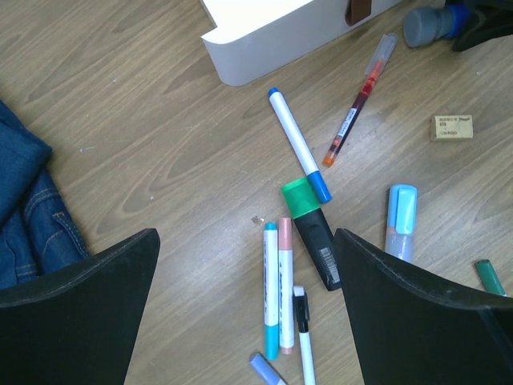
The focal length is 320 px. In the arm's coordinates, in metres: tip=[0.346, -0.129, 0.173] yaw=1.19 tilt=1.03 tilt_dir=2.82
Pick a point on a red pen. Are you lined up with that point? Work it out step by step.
Red pen: pixel (389, 40)
Going straight down, the gripper lands at: (267, 240)
Offset right in the picture ≈ 0.121 m
Offset up in the picture ≈ 0.192 m
Picture right, in the arm's axes = (cos(yaw), sin(yaw)) = (cos(1.19), sin(1.19)) = (0.372, 0.928)
Picture up, in the arm's axes = (-sin(yaw), cos(yaw)) = (-0.928, 0.372)
Move = offset right × picture right + offset up × picture up = 0.121 × (0.372, 0.928) + 0.192 × (-0.928, 0.372) = (-0.133, 0.184) m
Goal = tip + move = (0.346, -0.129) + (-0.133, 0.184) = (0.213, 0.055) m
Length of the move = √((-0.133)² + 0.184²) = 0.227 m
Lined up (within 0.02 m)? 0.227 ≥ 0.02, so no
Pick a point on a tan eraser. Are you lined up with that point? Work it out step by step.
Tan eraser: pixel (453, 127)
Going straight down, the gripper lands at: (267, 240)
Offset right in the picture ≈ 0.172 m
Offset up in the picture ≈ 0.101 m
Picture right, in the arm's axes = (cos(yaw), sin(yaw)) = (cos(1.19), sin(1.19)) = (0.372, 0.928)
Picture up, in the arm's axes = (-sin(yaw), cos(yaw)) = (-0.928, 0.372)
Move = offset right × picture right + offset up × picture up = 0.172 × (0.372, 0.928) + 0.101 × (-0.928, 0.372) = (-0.030, 0.197) m
Goal = tip + move = (0.346, -0.129) + (-0.030, 0.197) = (0.316, 0.068) m
Length of the move = √((-0.030)² + 0.197²) = 0.199 m
Lined up (within 0.02 m)? 0.199 ≥ 0.02, so no
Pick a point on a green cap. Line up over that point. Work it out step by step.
Green cap: pixel (301, 200)
Going straight down, the gripper lands at: (267, 240)
Offset right in the picture ≈ 0.032 m
Offset up in the picture ≈ 0.035 m
Picture right, in the arm's axes = (cos(yaw), sin(yaw)) = (cos(1.19), sin(1.19)) = (0.372, 0.928)
Picture up, in the arm's axes = (-sin(yaw), cos(yaw)) = (-0.928, 0.372)
Move = offset right × picture right + offset up × picture up = 0.032 × (0.372, 0.928) + 0.035 × (-0.928, 0.372) = (-0.021, 0.043) m
Goal = tip + move = (0.346, -0.129) + (-0.021, 0.043) = (0.325, -0.086) m
Length of the move = √((-0.021)² + 0.043²) = 0.048 m
Lined up to begin with (within 0.02 m)? 0.048 ≥ 0.02, so no
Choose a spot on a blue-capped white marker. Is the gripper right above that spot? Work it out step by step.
Blue-capped white marker: pixel (276, 99)
Going straight down, the gripper lands at: (267, 240)
Offset right in the picture ≈ 0.011 m
Offset up in the picture ≈ 0.135 m
Picture right, in the arm's axes = (cos(yaw), sin(yaw)) = (cos(1.19), sin(1.19)) = (0.372, 0.928)
Picture up, in the arm's axes = (-sin(yaw), cos(yaw)) = (-0.928, 0.372)
Move = offset right × picture right + offset up × picture up = 0.011 × (0.372, 0.928) + 0.135 × (-0.928, 0.372) = (-0.121, 0.060) m
Goal = tip + move = (0.346, -0.129) + (-0.121, 0.060) = (0.225, -0.069) m
Length of the move = √((-0.121)² + 0.060²) = 0.135 m
Lined up (within 0.02 m)? 0.135 ≥ 0.02, so no
